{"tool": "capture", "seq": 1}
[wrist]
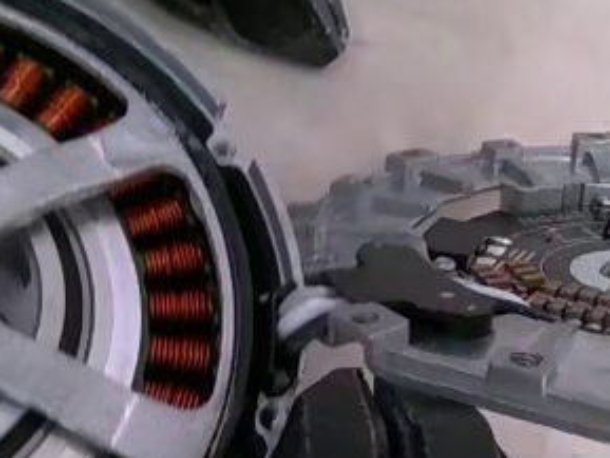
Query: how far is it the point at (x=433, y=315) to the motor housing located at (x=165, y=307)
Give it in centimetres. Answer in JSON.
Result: {"result_cm": 3}
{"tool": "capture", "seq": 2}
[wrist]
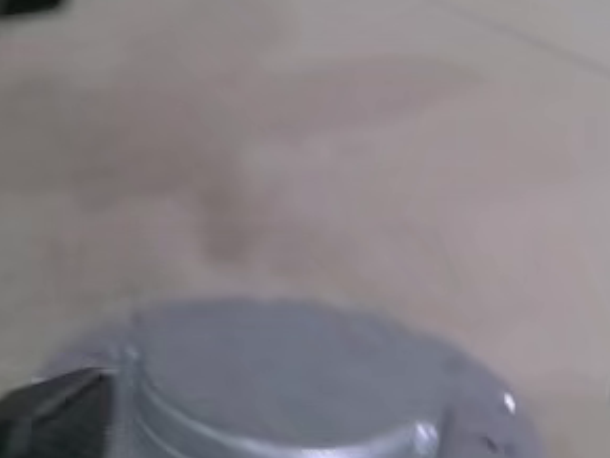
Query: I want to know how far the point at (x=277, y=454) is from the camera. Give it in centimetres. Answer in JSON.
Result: {"result_cm": 11}
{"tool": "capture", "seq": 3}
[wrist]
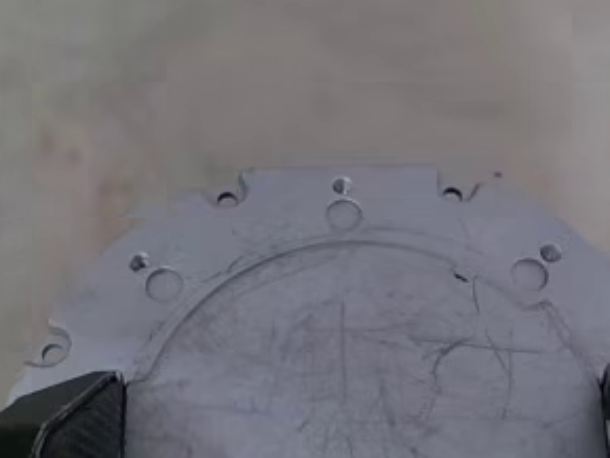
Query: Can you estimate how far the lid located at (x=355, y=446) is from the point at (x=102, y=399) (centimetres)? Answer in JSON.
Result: {"result_cm": 3}
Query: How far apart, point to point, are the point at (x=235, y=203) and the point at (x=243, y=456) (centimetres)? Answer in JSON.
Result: {"result_cm": 4}
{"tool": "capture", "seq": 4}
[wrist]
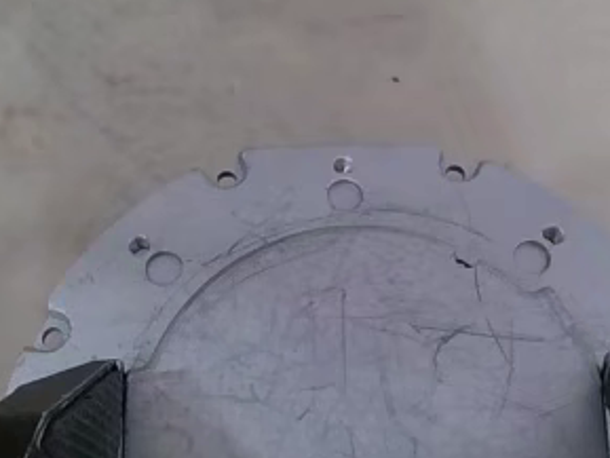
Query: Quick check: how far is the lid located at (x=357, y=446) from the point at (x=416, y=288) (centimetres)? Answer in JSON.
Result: {"result_cm": 2}
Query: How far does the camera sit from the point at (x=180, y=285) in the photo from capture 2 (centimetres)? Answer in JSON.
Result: {"result_cm": 20}
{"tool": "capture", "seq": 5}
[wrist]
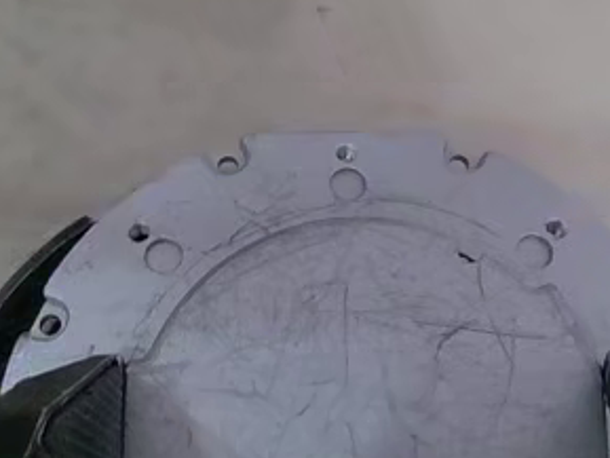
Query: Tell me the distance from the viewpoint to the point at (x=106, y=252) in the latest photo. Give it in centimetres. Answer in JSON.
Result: {"result_cm": 9}
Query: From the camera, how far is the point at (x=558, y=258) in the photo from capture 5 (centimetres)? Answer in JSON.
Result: {"result_cm": 10}
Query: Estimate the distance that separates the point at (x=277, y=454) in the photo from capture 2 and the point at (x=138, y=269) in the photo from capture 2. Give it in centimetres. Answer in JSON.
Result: {"result_cm": 10}
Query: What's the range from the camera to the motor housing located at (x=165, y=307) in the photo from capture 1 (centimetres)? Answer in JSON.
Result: {"result_cm": 9}
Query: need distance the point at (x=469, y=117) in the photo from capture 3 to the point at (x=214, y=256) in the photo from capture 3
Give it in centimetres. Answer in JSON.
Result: {"result_cm": 8}
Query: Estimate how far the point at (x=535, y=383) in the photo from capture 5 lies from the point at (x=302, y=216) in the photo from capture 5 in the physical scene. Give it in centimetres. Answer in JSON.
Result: {"result_cm": 3}
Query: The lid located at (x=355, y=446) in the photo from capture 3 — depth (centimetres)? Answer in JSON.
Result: {"result_cm": 10}
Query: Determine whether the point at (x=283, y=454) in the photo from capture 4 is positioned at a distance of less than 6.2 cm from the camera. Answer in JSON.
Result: {"result": false}
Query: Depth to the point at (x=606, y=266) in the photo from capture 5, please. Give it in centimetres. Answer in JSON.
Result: {"result_cm": 10}
